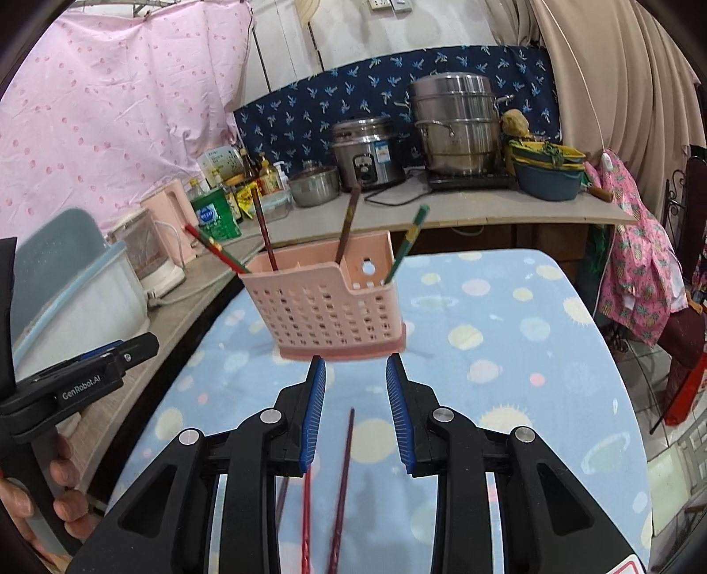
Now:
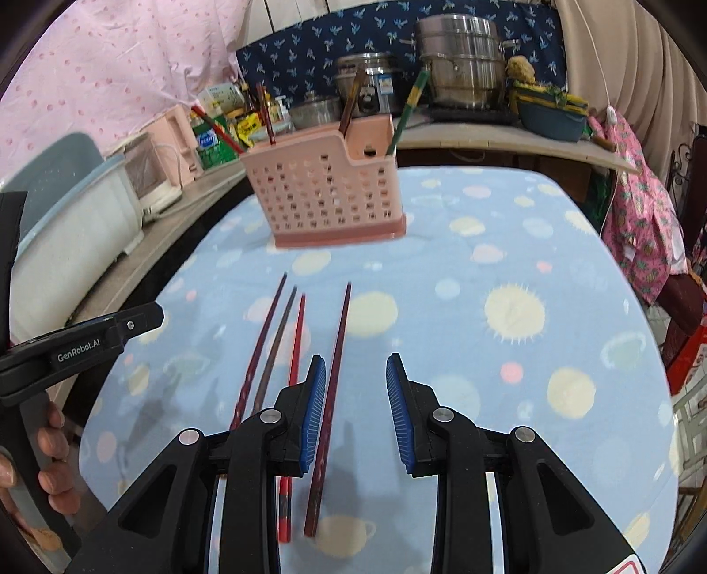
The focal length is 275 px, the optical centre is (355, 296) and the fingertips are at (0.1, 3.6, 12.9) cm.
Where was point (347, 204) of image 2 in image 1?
[347, 327]
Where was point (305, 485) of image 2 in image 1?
out of view
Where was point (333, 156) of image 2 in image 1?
[332, 286]
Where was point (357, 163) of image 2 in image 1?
[356, 293]
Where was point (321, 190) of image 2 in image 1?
[321, 315]
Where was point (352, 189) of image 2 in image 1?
[352, 315]
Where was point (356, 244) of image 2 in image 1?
[358, 360]
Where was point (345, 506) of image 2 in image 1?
out of view
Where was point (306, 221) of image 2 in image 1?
[308, 339]
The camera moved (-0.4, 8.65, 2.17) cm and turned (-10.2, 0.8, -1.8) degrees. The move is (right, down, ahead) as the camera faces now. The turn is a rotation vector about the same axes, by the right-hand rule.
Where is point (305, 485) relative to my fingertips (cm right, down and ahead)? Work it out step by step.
Same point in image 1: out of view, so can't triangulate
Depth by eye ≈ 15.9 cm
Right of the camera ≈ -3.5 cm
Down from the camera ≈ 13.3 cm
From the fingertips = (right, down, depth) - fingertips = (-3.5, 13.3, 15.9) - (0.1, 3.6, 12.9) = (-3.6, 9.7, 3.0) cm
Between the fingers? no
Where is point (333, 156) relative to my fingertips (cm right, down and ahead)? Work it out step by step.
Same point in image 1: (332, 286)
Lens distortion: too large to triangulate
Depth by eye ≈ 26.7 cm
Right of the camera ≈ -2.3 cm
Down from the camera ≈ -15.1 cm
From the fingertips = (right, down, depth) - fingertips = (-2.3, -15.1, 26.7) - (0.1, 3.6, 12.9) = (-2.4, -18.7, 13.8) cm
Between the fingers? no
